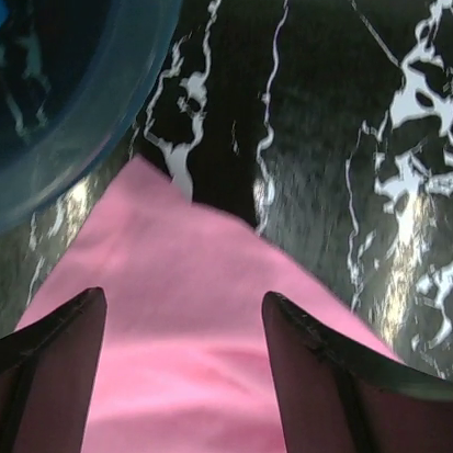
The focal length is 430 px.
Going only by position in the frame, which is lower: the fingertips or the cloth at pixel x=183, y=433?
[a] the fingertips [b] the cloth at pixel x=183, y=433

[b] the cloth at pixel x=183, y=433

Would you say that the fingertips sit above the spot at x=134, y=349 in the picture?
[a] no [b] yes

[b] yes

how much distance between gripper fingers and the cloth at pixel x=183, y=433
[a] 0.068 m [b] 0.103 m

[b] 0.103 m

